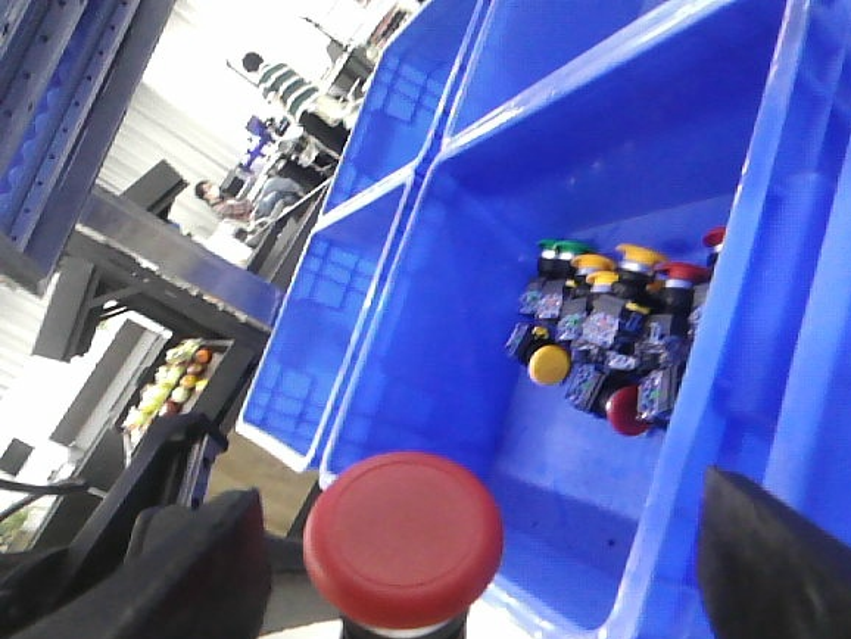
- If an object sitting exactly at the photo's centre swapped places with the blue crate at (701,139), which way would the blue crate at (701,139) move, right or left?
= left
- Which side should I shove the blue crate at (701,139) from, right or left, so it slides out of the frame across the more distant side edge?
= right
